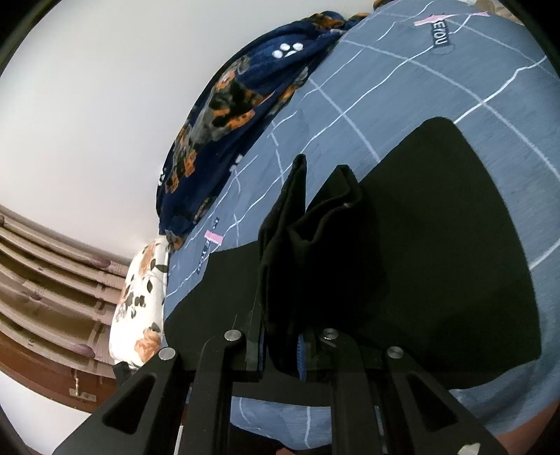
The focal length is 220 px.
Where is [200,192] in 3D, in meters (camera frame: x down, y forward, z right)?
(-0.114, 0.508, -0.197)

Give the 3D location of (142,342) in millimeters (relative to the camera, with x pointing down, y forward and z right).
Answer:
(396, 631, -517)

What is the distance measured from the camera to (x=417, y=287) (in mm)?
91

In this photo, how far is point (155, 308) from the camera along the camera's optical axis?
68.8cm

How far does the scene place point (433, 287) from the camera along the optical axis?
8.4 centimetres

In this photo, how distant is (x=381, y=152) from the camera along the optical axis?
172mm

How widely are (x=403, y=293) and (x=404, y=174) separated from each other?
7.1 centimetres

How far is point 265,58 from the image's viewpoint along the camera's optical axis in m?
0.331

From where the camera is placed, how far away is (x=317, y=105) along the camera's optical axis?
0.280 metres

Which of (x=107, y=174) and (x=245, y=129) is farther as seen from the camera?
(x=107, y=174)

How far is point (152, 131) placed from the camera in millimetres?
529

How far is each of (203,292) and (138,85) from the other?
23.08 inches

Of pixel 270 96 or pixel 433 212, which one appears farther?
pixel 270 96

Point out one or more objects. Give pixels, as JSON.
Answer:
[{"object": "pants", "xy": [308, 238]}]

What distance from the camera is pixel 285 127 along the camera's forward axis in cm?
33.8

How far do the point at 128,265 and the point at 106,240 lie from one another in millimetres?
231

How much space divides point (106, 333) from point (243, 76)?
1.295 metres

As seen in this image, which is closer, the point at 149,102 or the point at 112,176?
the point at 149,102
